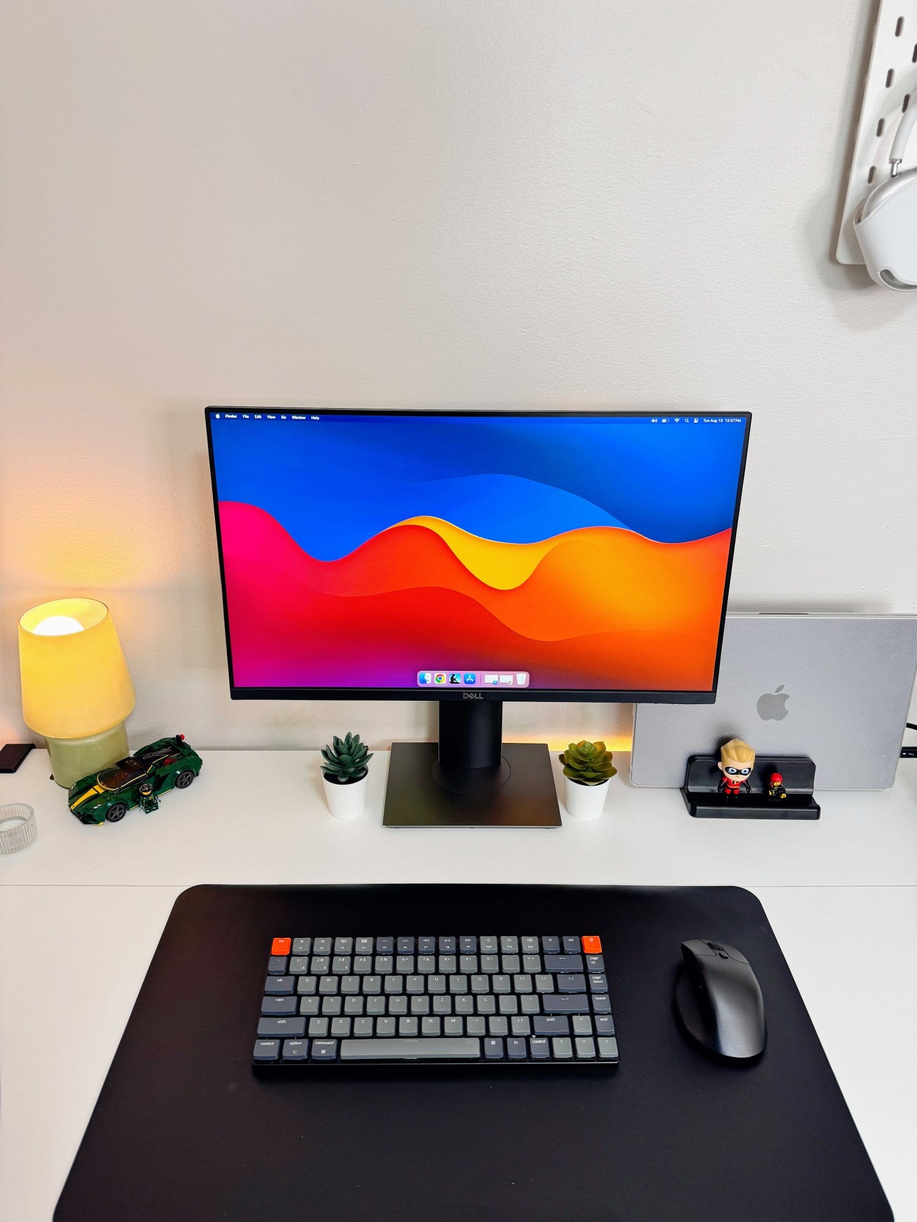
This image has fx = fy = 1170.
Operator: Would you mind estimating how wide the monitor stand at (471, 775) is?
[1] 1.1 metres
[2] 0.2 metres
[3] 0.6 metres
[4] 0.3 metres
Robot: 2
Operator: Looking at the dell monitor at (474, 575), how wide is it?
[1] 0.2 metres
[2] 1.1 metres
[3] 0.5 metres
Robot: 3
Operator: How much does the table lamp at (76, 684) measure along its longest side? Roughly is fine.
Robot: 0.2 metres.
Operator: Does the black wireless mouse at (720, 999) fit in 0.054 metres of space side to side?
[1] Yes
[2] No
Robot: 2
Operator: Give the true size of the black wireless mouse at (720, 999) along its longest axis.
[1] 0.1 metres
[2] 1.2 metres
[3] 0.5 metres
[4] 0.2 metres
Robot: 1
